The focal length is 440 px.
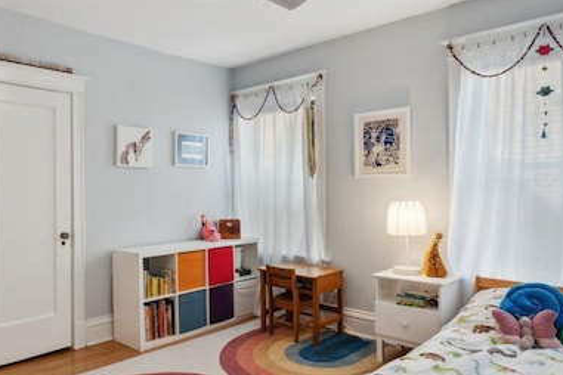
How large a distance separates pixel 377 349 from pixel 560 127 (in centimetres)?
191

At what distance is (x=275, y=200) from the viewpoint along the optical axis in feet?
14.7

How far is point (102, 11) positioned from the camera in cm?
312

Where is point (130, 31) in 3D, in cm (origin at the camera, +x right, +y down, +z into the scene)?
(-127, -131, 357)

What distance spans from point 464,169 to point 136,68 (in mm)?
2835

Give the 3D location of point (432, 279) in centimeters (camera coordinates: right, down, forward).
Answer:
(102, 65, 329)

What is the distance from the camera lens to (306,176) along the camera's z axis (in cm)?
427

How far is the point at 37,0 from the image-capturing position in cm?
287

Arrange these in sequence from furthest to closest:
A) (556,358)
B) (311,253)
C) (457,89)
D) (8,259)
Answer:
(311,253) → (457,89) → (8,259) → (556,358)

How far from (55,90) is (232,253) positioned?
2128 mm

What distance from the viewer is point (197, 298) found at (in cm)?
382

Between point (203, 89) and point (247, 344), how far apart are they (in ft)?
8.44

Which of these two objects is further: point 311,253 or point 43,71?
point 311,253

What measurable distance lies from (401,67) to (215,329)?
9.01ft

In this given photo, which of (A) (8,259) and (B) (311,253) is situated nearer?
(A) (8,259)

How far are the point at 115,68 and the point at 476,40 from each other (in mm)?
2825

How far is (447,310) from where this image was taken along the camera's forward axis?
325cm

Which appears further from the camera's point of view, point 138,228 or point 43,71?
point 138,228

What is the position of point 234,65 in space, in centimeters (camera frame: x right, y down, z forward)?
(-53, -132, 481)

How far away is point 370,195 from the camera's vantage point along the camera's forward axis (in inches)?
155

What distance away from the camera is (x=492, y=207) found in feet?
11.1

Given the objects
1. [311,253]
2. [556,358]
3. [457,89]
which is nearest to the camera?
[556,358]

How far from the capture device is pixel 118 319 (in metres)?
3.56
